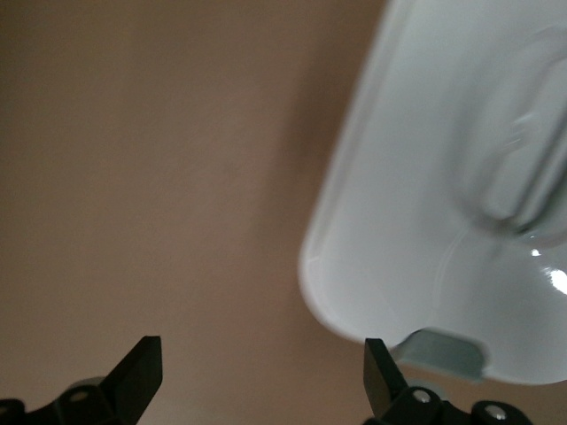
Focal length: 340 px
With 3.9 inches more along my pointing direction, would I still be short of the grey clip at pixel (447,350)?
no
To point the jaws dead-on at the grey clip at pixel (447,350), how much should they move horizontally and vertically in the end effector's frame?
right 12 centimeters, down 4 centimeters
